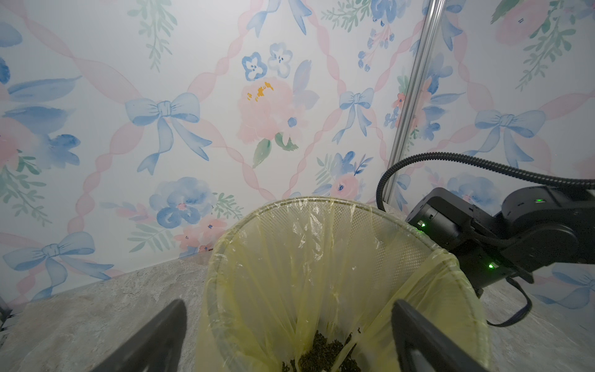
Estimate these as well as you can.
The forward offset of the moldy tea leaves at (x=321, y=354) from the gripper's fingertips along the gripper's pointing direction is 13 cm.
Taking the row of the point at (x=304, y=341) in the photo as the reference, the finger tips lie above it.
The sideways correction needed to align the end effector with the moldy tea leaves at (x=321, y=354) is 5 cm to the right.
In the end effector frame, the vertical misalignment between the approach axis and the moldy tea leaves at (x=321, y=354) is 30 cm down.
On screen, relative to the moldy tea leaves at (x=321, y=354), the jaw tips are higher.
